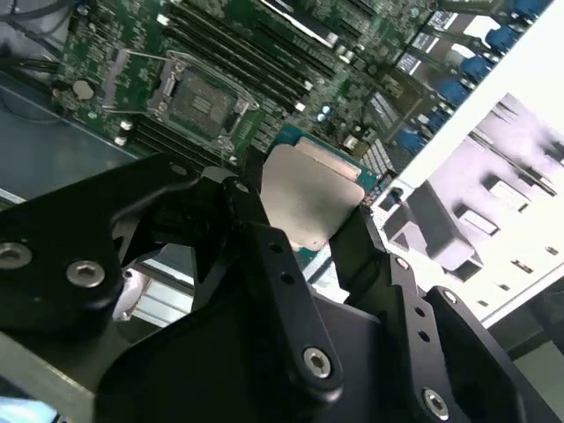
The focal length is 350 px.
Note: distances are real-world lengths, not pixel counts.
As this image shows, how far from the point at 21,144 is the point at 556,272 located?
2.171 ft

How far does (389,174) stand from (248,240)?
194 mm

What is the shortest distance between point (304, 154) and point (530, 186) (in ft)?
1.286

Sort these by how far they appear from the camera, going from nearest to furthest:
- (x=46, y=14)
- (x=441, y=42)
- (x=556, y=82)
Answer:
(x=46, y=14)
(x=441, y=42)
(x=556, y=82)

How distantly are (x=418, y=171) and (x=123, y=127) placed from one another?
297 millimetres

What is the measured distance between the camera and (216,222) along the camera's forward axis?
0.106 m

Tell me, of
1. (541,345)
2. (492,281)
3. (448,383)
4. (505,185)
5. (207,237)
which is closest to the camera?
(448,383)

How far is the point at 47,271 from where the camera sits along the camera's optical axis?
57 mm

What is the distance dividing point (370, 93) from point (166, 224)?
30.9cm

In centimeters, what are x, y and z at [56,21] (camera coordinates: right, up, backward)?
(-22.4, 18.8, -34.5)

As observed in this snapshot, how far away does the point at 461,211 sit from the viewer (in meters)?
0.426

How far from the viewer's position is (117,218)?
0.249ft

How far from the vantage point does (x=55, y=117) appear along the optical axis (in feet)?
1.226

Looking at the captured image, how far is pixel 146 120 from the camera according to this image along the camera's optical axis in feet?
1.247

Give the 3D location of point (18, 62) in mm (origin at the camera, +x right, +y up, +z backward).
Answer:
(-273, 154, -359)

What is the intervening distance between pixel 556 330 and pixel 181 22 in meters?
1.723

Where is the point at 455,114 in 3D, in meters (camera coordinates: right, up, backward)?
(0.107, 0.059, -0.213)

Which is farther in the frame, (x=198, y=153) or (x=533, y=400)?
(x=198, y=153)

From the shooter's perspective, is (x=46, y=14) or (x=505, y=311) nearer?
(x=46, y=14)

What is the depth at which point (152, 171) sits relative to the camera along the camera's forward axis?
0.096 m

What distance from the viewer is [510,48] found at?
19.5 centimetres

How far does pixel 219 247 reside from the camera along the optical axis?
0.335 feet

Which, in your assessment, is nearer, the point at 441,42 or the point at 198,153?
the point at 441,42
